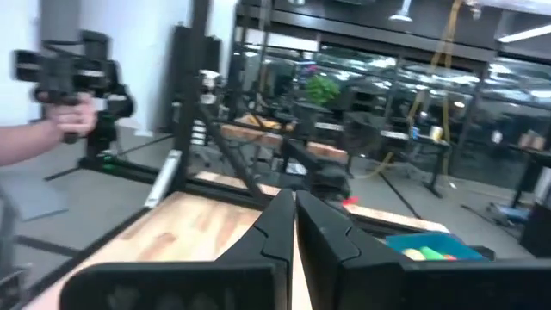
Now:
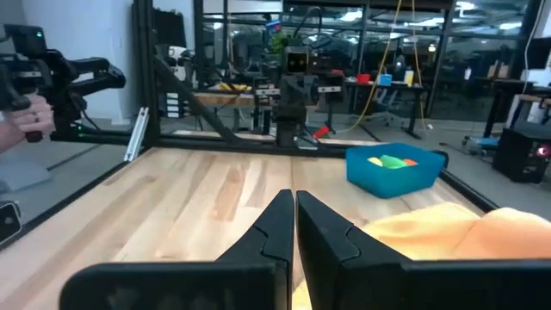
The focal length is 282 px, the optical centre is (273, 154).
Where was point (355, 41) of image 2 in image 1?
[382, 86]
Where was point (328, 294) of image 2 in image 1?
on the gripper
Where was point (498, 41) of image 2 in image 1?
[529, 108]
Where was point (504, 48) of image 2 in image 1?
[536, 117]
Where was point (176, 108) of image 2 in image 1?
[202, 136]
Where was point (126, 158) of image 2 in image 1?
[149, 204]
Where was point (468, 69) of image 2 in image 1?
[497, 132]
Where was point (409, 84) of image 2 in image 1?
[435, 140]
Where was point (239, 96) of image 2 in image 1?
[267, 134]
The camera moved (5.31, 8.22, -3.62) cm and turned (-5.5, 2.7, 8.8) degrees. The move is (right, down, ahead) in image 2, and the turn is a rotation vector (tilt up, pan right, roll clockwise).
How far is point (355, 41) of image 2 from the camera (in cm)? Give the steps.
Same point in image 1: (382, 86)
Lens distortion: small
With the camera's turn undone = (382, 86) rotated by (5.5, -2.7, -8.8) degrees = (356, 43)
Disparity in y = 43 - 41 = 2 px, too small to triangulate
Estimated depth ≈ 439.3 cm
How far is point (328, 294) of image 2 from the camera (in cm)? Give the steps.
Same point in image 1: it moves with the camera, so can't triangulate
Estimated depth ≈ 6.9 cm
